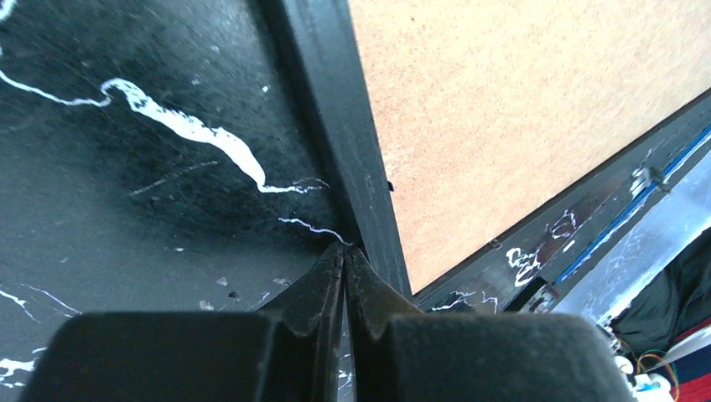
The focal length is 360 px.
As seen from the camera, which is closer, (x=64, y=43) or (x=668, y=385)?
(x=64, y=43)

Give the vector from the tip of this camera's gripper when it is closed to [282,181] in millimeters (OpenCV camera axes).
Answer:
(-19, -25, -32)

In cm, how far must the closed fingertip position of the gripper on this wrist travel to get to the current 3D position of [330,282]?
5.0

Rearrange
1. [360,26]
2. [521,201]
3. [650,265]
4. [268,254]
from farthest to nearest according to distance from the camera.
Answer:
1. [650,265]
2. [521,201]
3. [268,254]
4. [360,26]

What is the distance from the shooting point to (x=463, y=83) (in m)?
0.14

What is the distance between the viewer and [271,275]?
0.14 m

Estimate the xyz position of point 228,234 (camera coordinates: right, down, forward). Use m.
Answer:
(-0.039, 0.009, 0.117)

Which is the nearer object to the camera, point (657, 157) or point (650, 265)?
point (657, 157)

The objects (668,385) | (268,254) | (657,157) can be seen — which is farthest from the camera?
(668,385)

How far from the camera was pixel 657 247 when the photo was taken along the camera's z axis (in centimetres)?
52.7

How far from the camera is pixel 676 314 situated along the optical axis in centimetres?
81.5

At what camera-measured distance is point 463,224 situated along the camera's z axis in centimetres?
19.7

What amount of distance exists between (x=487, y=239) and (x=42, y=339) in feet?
0.70

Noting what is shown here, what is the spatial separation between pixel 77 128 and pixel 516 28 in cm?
14.2

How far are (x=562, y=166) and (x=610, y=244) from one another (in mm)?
218

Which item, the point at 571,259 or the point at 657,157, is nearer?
the point at 657,157

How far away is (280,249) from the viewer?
0.438 feet

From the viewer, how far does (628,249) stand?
1.414 feet

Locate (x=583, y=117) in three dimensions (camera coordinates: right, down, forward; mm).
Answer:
(129, -48, 198)

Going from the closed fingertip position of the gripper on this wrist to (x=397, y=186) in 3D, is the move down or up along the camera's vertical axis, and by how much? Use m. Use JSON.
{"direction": "up", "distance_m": 0.025}

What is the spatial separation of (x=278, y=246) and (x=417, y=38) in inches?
3.32

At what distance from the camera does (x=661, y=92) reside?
9.16 inches

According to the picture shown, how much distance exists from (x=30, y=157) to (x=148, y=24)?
3.9 centimetres

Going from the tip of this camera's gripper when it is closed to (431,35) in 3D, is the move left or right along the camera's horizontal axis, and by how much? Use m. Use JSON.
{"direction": "right", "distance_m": 0.029}

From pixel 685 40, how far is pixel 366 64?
0.22m

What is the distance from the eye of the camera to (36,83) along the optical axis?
0.236 feet

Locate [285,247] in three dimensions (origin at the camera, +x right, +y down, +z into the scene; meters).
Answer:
(-0.023, 0.016, 0.134)
